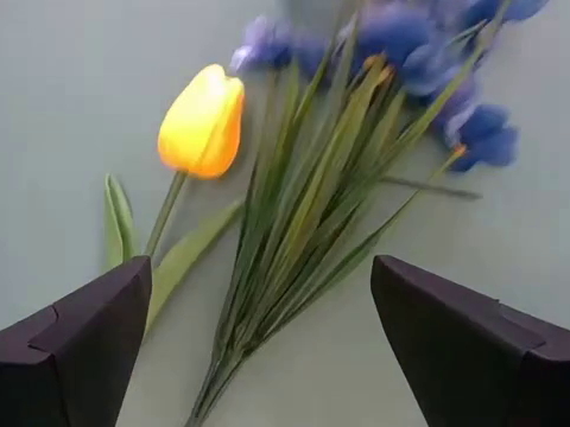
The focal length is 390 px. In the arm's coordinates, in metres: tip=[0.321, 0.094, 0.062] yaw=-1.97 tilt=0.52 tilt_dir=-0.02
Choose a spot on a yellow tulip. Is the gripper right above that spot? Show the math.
Yellow tulip: at (201, 129)
Going straight down, the gripper lands at: (285, 269)
Gap right in the picture ~ -0.031 m
Gap up in the picture ~ 0.055 m
Picture right, in the arm's axes = (cos(yaw), sin(yaw)) = (cos(-1.97), sin(-1.97)) = (-0.389, -0.921)
Picture up, in the arm's axes = (-sin(yaw), cos(yaw)) = (0.921, -0.389)
Move = gap right * picture right + gap up * picture up = -0.031 * (-0.389, -0.921) + 0.055 * (0.921, -0.389) = (0.063, 0.007) m
Target = tip + move = (0.321, 0.094) + (0.063, 0.007) = (0.384, 0.101) m
Distance to move = sqrt(0.063**2 + 0.007**2) = 0.063 m
Lined up (within 0.02 m)? 0.063 >= 0.02, so no
